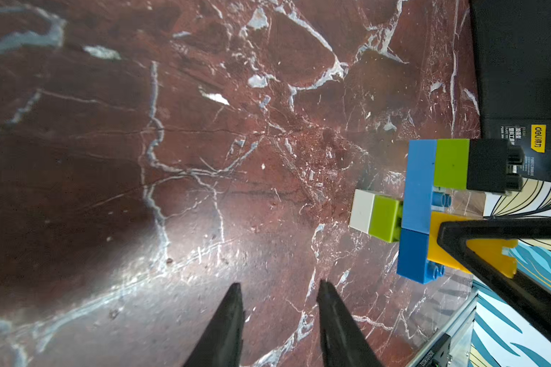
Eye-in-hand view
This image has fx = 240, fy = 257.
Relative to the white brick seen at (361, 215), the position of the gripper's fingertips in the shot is lower.
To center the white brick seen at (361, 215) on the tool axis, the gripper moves 2.7 inches right and 1.9 inches down.
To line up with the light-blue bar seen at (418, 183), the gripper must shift right.
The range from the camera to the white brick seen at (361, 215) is 8.1 inches.
